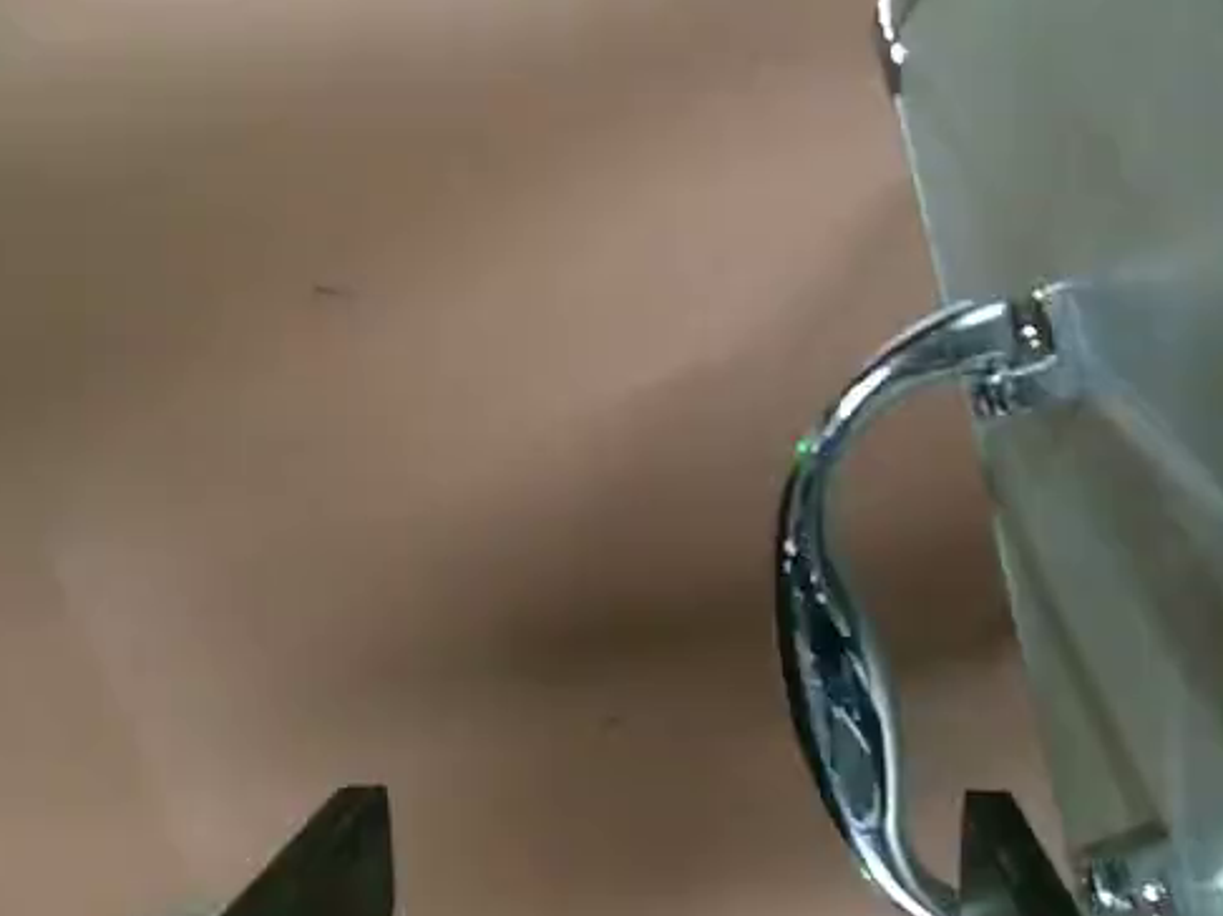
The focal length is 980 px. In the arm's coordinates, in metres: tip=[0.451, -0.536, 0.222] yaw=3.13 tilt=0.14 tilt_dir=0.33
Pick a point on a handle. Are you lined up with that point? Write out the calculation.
Handle: at (834, 653)
Going straight down, the gripper lands at: (800, 521)
Offset right in the picture ≈ 0.023 m
Offset up in the picture ≈ 0.018 m (measured parallel to the ground, though from here the point appears below the landing spot)
Picture right, in the arm's axes = (cos(yaw), sin(yaw)) = (cos(3.13), sin(3.13)) = (-1.000, 0.012)
Picture up, in the arm's axes = (-sin(yaw), cos(yaw)) = (-0.012, -1.000)
Move = offset right × picture right + offset up × picture up = 0.023 × (-1.000, 0.012) + 0.018 × (-0.012, -1.000) = (-0.023, -0.018) m
Target = tip + move = (0.451, -0.536) + (-0.023, -0.018) = (0.428, -0.554) m
Distance to move = √((-0.023)² + (-0.018)²) = 0.029 m
Lined up (within 0.02 m)? 0.029 ≥ 0.02, so no
